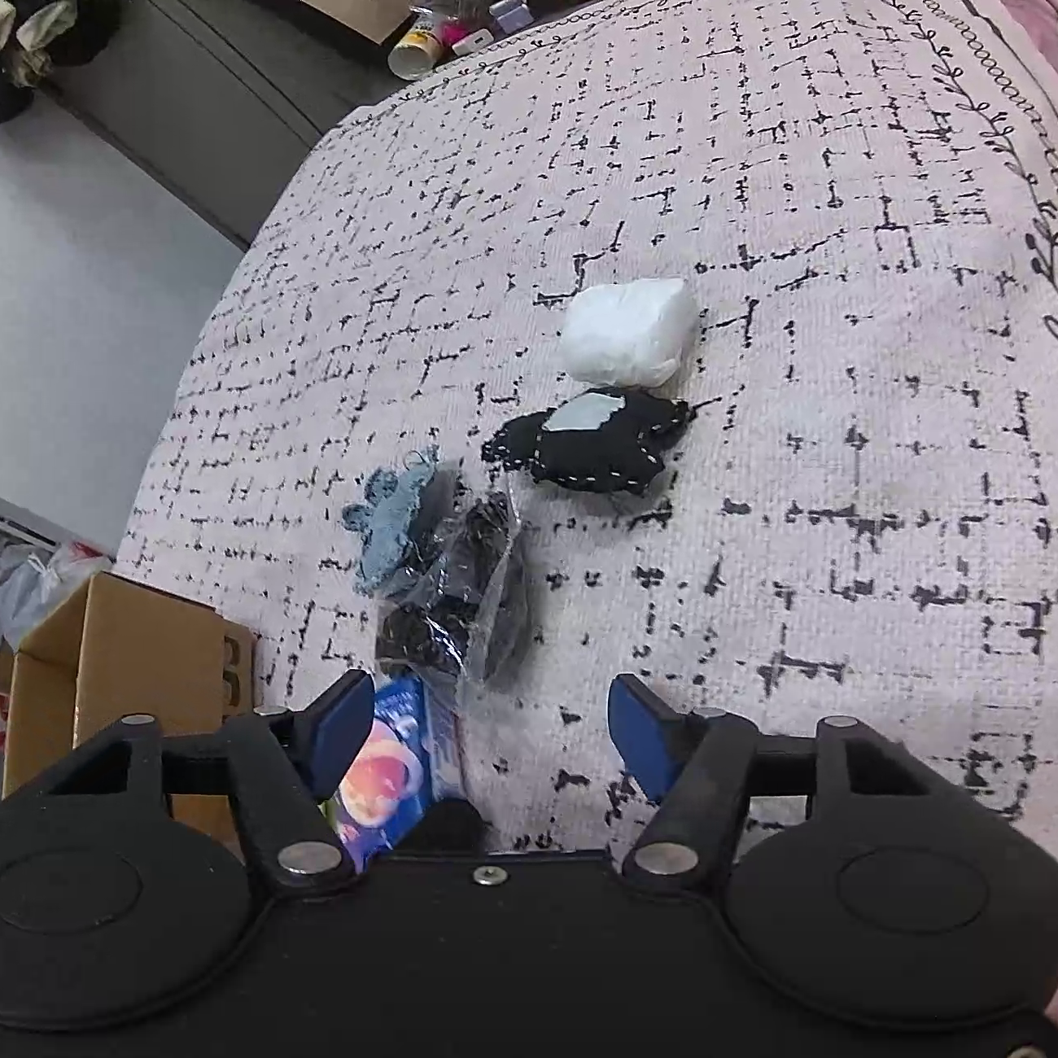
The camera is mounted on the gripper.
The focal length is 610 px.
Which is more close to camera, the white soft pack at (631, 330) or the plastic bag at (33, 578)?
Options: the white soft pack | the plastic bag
the white soft pack
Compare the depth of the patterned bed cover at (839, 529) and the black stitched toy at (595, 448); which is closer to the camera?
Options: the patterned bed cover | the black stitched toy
the patterned bed cover
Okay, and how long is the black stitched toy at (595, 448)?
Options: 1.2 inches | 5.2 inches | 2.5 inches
2.5 inches
